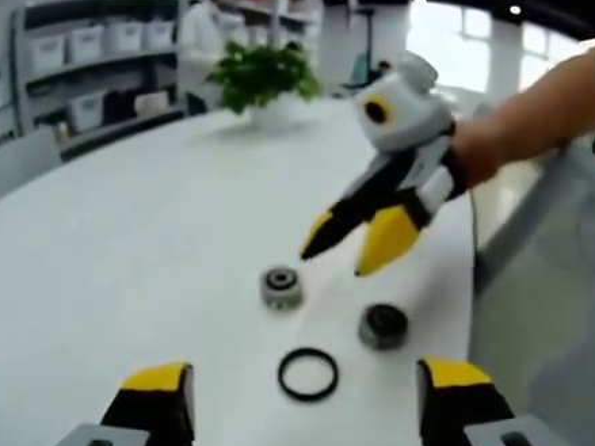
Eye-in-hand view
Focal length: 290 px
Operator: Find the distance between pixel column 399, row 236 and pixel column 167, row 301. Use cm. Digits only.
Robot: 22.4
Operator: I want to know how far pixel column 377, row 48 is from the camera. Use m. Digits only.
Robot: 4.384
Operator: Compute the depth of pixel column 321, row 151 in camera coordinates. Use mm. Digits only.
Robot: 675
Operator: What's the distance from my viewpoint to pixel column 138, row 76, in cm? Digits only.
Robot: 217.7
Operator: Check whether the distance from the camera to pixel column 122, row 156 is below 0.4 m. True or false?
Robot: False.
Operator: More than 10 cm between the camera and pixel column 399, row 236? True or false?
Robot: True.
